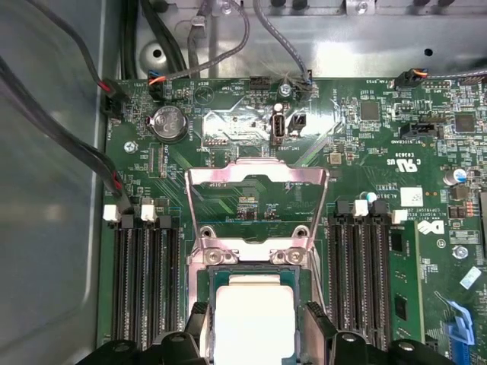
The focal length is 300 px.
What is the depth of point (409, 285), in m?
0.150
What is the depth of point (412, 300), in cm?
14.7
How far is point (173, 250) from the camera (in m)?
0.174
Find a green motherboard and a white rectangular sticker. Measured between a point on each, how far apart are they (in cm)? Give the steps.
Green motherboard: at (389, 144), depth ≈ 18.2 cm
White rectangular sticker: at (412, 195), depth ≈ 17.8 cm
Gap across the image ≈ 3.3 cm
Depth gap = 18.2 - 17.8 = 0.4 cm
Distance = sqrt(gap across the image^2 + depth gap^2) = sqrt(3.3^2 + 0.4^2) = 3.3 cm
